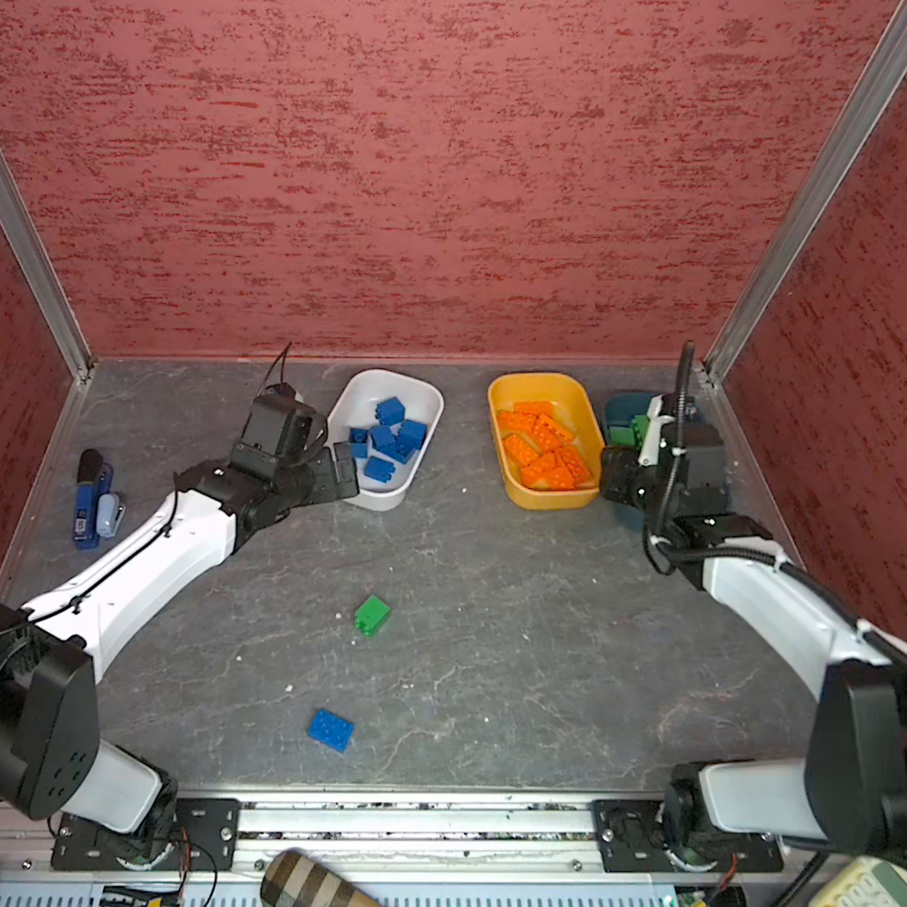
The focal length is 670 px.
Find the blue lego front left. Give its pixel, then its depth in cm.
(330, 728), 81.1 cm
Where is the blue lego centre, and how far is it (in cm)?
(411, 435), 109.6 cm
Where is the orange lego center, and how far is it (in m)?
(516, 443), 1.099 m
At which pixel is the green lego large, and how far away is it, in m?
(371, 612), 0.898 m
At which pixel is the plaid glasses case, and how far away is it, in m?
(296, 889), 0.693 m
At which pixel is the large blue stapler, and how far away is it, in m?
(96, 477), 1.048 m
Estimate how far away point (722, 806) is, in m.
0.628
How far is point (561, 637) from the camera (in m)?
0.911
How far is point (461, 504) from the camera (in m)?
1.047
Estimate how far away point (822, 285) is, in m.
1.006
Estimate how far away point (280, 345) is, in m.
1.245
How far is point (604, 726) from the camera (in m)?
0.836
